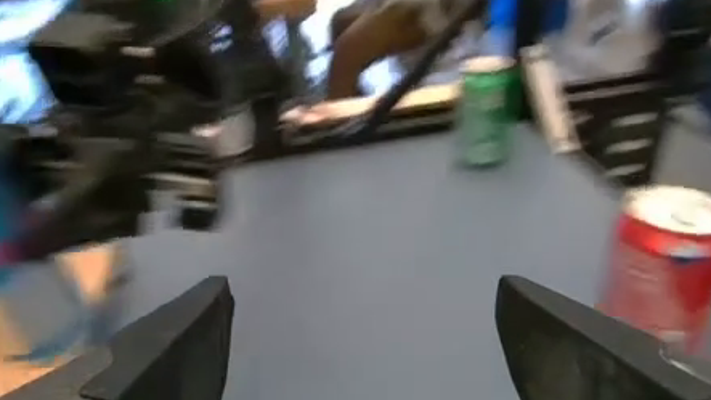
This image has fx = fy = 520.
Does sliding the red can @ <673, 248> across to the green can @ <483, 119> bring it closer to the camera or take it farther from the camera?
[A] farther [B] closer

[A] farther

Is the green can @ <483, 119> wider than 4cm across?
[A] No [B] Yes

[B] Yes

The green can @ <483, 119> is where the red can @ <673, 248> has to end up. Which way does it move, left or right?
[A] left [B] right

[A] left

